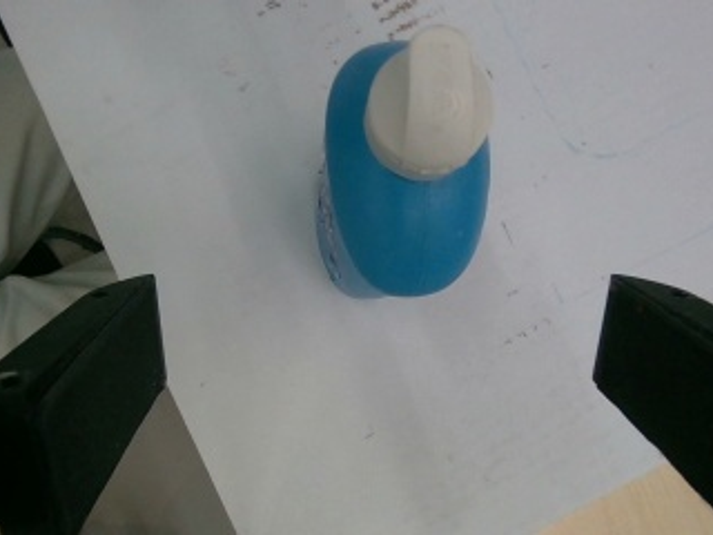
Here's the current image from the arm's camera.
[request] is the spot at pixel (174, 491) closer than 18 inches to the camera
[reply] No
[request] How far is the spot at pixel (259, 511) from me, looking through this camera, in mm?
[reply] 298 millimeters
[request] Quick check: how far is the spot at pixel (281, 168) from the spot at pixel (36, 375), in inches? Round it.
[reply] 10 inches
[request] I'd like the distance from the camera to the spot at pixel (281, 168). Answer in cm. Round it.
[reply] 31 centimeters
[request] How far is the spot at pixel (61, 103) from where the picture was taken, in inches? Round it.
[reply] 12 inches
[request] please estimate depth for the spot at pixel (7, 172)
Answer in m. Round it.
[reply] 0.43 meters
